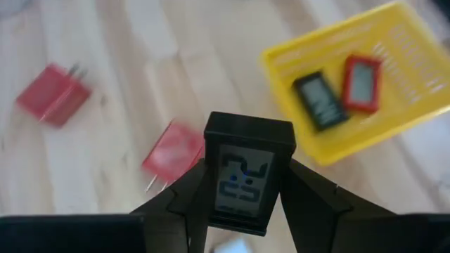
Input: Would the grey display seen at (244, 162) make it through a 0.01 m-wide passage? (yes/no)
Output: no
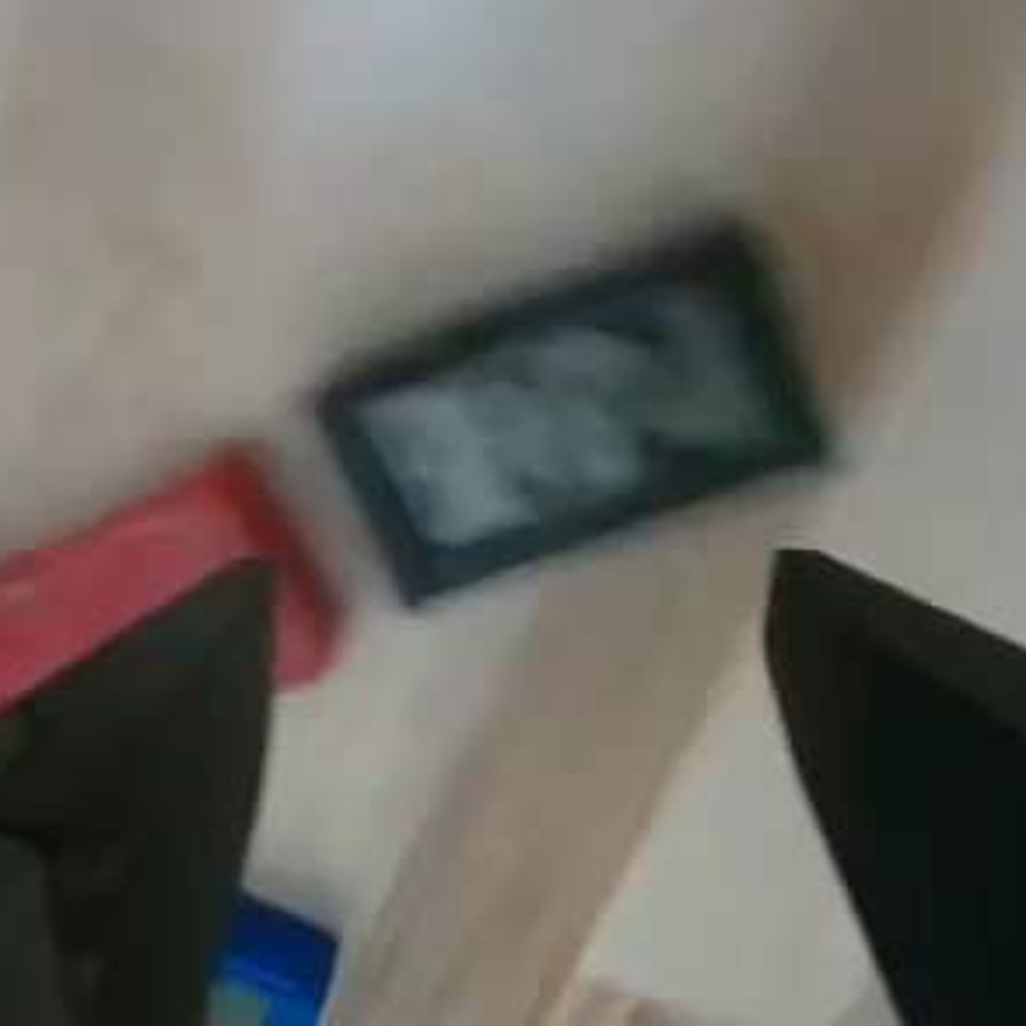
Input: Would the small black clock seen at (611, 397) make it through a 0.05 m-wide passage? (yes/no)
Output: yes
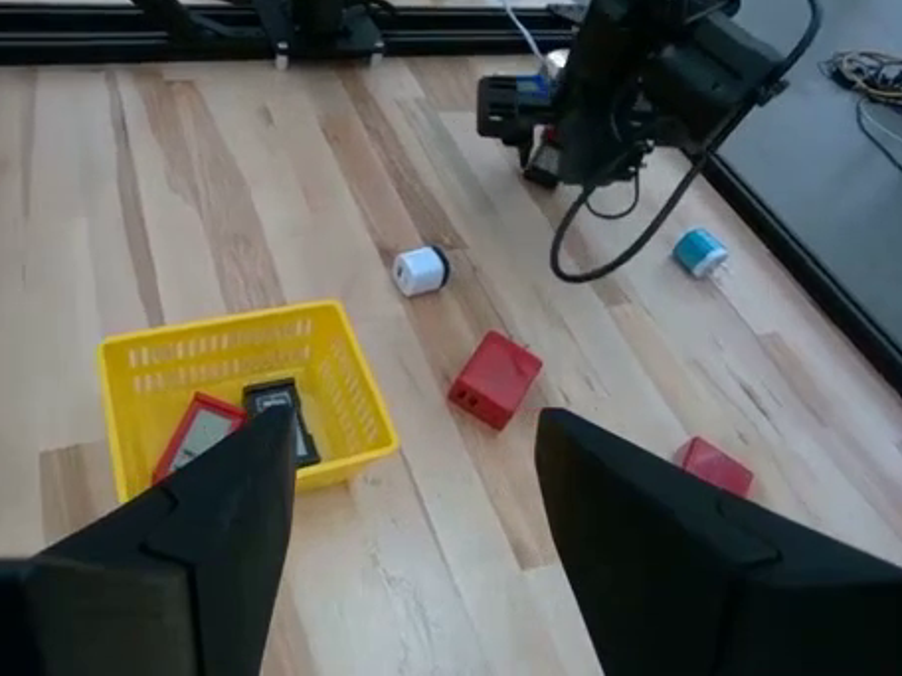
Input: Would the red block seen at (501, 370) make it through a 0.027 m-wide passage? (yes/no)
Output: no
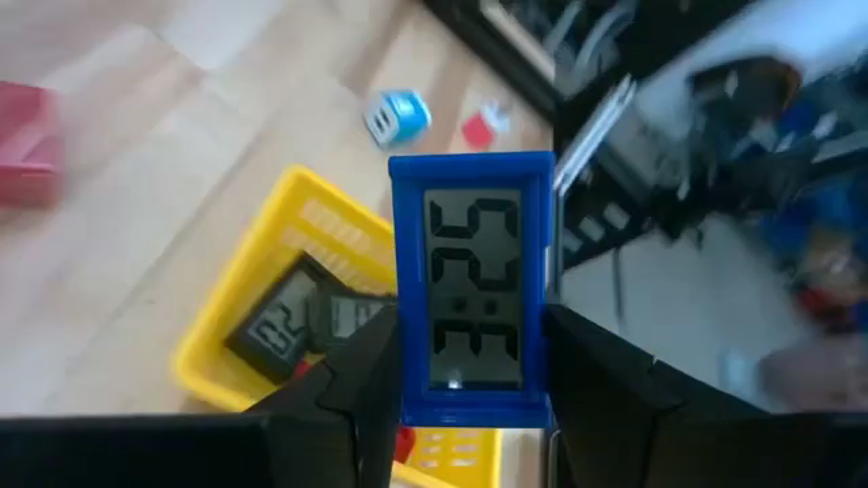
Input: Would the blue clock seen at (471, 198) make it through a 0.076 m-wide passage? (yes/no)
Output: yes
